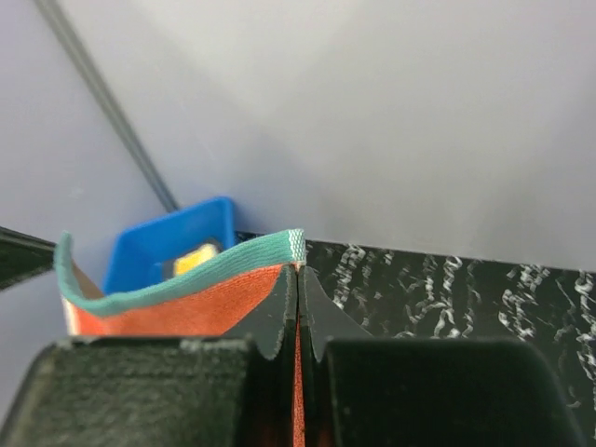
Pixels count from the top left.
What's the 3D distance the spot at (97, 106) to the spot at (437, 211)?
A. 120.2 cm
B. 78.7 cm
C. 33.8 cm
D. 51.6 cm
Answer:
B
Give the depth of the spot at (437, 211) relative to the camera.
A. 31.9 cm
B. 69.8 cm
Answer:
B
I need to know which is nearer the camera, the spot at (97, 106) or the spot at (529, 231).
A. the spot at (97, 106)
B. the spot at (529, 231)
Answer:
B
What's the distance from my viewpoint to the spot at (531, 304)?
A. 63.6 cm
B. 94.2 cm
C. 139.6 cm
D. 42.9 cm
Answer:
A
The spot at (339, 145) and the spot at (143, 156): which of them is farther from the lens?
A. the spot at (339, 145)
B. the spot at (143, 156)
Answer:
B
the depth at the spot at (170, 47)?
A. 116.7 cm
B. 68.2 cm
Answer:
B
